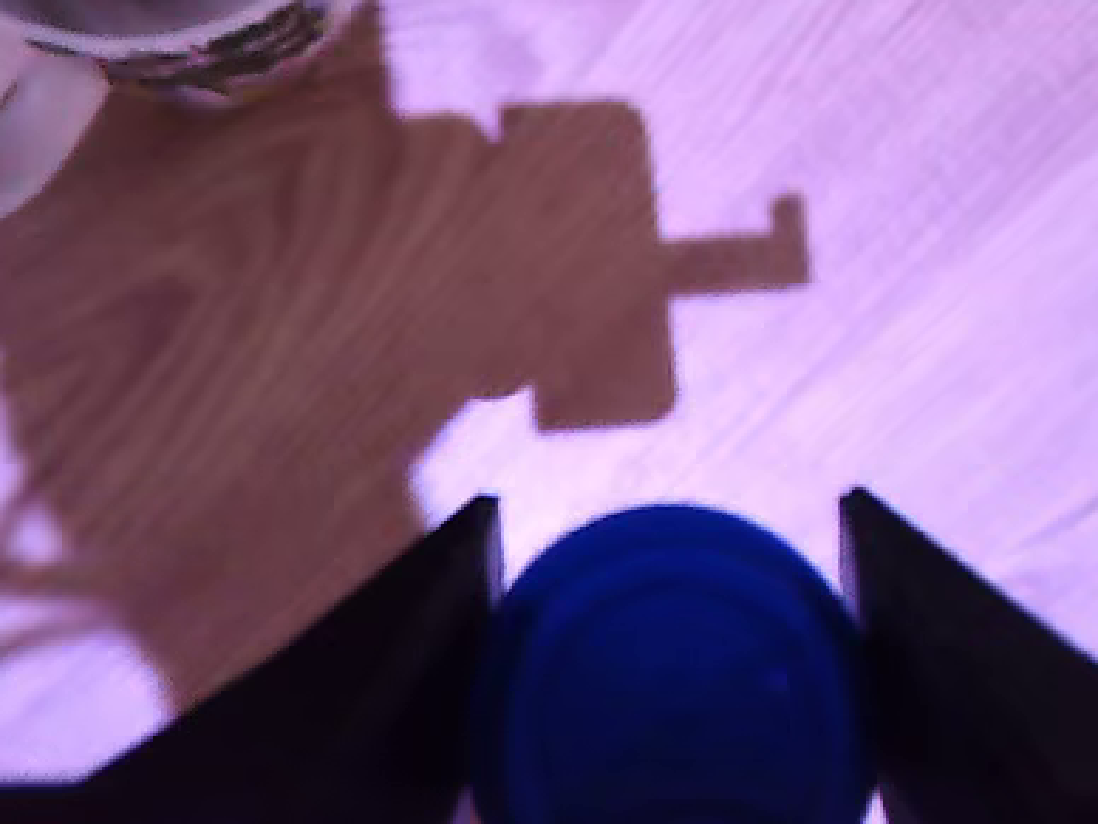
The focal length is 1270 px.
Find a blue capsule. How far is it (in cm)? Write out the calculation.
Position in the image: (666, 703)
Opposite edges: (471, 710), (864, 710)
Span in pixels = 864 − 471 = 393 px
Physical span ≈ 3.1 cm
Depth = focal length × physical span ÷ span in pixels = 1270 × 3.1 ÷ 393 = 10.0 cm
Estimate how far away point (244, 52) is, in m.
0.212
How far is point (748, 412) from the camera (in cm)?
28.0
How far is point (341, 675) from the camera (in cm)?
9.1
